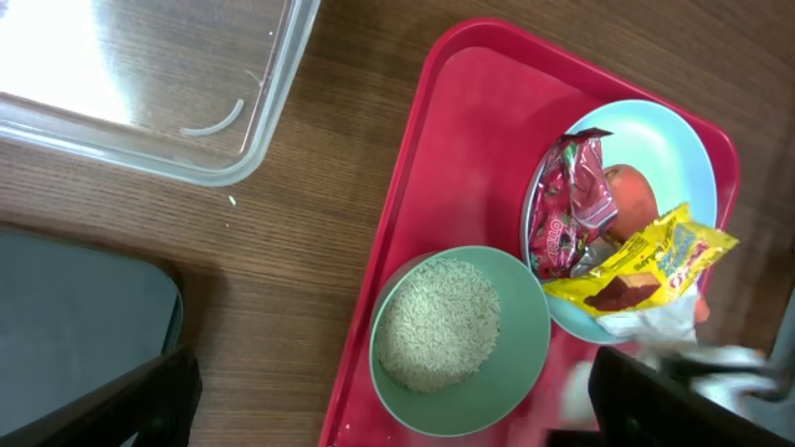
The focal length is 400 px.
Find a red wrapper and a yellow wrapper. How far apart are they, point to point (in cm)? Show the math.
Red wrapper: at (575, 210), depth ≈ 26.9 cm
Yellow wrapper: at (668, 252), depth ≈ 24.5 cm
Difference across the image ≈ 5.4 cm
Depth difference = 26.9 − 24.5 = 2.4 cm
Distance = √(difference across the image² + depth difference²) = √(5.4² + 2.4²) = 5.9 cm
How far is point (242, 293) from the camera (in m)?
0.25
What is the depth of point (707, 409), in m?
0.06
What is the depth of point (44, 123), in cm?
20.5
